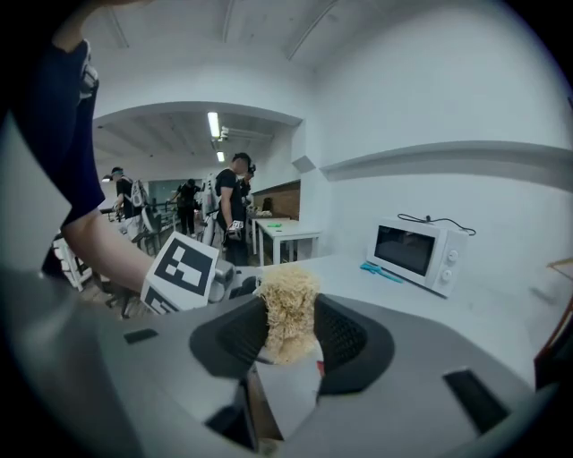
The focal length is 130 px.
Prompt: Camera distance of the spot at (260, 325)?
Response: Approx. 9.2 centimeters.

Prompt: distance from camera to the spot at (269, 261)?
Response: Approx. 228.2 centimeters.

Prompt: Compute the norm of the vector from the spot at (260, 325) to the spot at (264, 297).
Response: Approx. 2.4 centimeters.

Prompt: Which of the spot at (379, 294) and the spot at (264, 297) is the camera farther from?
Response: The spot at (379, 294).

